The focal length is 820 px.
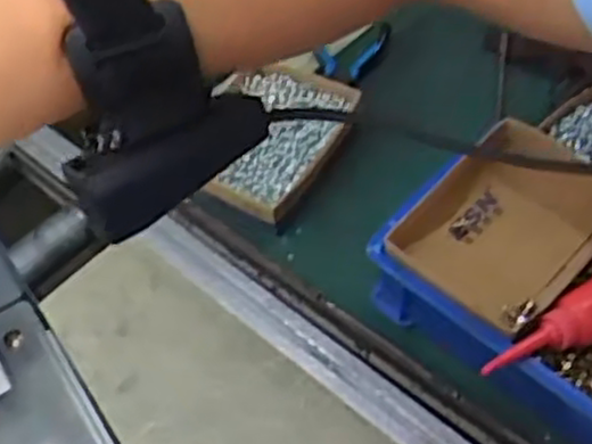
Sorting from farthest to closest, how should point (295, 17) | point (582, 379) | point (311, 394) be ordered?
point (311, 394)
point (582, 379)
point (295, 17)

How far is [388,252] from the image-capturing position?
681mm

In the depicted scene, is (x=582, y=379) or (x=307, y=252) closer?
(x=582, y=379)

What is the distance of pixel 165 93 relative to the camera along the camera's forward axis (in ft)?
0.823

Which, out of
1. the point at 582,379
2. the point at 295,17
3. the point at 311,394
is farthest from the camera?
the point at 311,394

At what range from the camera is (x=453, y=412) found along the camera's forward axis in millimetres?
703

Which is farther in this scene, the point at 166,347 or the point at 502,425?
the point at 166,347

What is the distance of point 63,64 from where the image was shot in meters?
0.228

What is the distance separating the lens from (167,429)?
70.9 centimetres

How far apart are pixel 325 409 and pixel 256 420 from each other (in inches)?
2.36

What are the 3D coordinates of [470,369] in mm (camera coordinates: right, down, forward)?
(147, 124, 691)

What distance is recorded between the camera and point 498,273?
2.277ft

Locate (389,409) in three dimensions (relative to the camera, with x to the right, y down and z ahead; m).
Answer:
(0.081, 0.161, 0.705)

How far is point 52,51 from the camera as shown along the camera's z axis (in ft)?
0.742

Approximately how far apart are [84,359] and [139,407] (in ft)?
0.225

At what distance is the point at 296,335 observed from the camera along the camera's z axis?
0.761 m

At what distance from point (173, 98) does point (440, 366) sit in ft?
1.656

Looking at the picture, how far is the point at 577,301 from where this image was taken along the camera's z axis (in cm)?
63.7

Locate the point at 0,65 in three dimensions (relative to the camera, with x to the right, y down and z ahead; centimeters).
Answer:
(-7.8, -4.1, 22.1)

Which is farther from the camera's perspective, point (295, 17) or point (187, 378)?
point (187, 378)

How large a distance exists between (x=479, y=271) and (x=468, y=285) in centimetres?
1.8

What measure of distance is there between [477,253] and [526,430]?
153 millimetres

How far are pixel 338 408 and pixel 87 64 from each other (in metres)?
0.533
